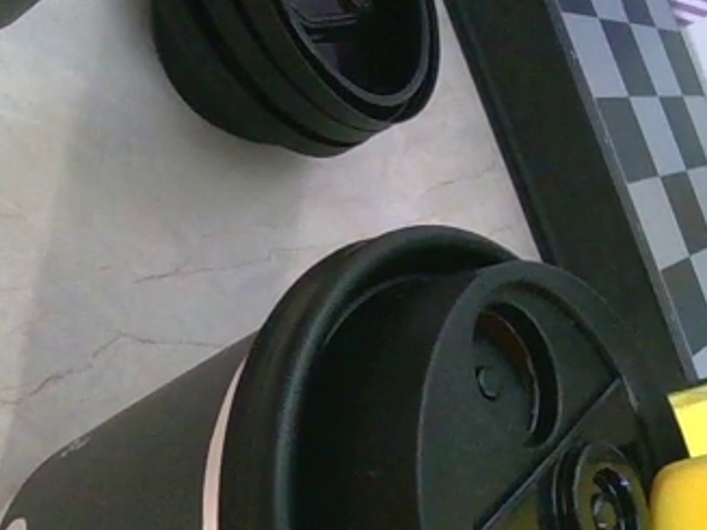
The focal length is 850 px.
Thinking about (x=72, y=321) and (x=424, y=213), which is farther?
(x=424, y=213)

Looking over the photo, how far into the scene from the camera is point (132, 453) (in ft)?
0.414

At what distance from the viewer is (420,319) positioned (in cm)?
10.2

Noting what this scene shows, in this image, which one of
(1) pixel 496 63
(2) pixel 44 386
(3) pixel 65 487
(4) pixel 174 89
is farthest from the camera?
(1) pixel 496 63

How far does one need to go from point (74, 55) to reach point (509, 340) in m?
0.162

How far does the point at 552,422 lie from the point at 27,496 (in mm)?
106

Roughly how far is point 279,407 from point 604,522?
4.5 cm

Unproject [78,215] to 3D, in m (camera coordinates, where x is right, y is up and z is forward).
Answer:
(-0.068, 0.012, 0.212)

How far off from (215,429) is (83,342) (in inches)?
4.10

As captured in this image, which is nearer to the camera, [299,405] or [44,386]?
[299,405]

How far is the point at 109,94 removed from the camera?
232 millimetres

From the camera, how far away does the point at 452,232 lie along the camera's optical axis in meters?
0.124

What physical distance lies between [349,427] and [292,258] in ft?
0.558

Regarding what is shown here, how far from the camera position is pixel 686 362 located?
0.354m

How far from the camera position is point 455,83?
0.373 metres

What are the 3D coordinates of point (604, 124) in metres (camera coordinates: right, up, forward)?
(0.107, 0.060, 0.369)

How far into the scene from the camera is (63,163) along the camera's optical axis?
0.214 metres

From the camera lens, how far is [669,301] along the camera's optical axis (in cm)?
36.0

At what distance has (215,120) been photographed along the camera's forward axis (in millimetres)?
252

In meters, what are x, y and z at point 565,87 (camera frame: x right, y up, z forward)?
(0.089, 0.074, 0.364)

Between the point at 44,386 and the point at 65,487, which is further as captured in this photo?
the point at 44,386

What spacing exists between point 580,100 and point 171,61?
188mm

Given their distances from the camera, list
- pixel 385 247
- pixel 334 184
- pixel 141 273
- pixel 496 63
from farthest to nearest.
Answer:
1. pixel 496 63
2. pixel 334 184
3. pixel 141 273
4. pixel 385 247
